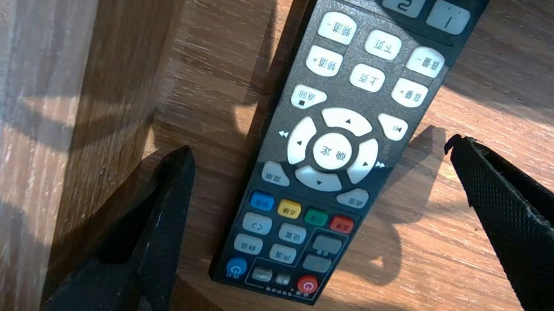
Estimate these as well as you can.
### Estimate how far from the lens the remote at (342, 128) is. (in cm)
11.4 cm

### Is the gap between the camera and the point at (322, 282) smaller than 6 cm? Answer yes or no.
no

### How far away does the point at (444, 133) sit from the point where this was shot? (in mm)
131 mm

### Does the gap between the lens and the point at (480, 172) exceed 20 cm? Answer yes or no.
no

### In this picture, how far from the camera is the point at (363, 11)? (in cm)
9.8 cm

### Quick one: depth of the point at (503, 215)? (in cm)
8.6 cm

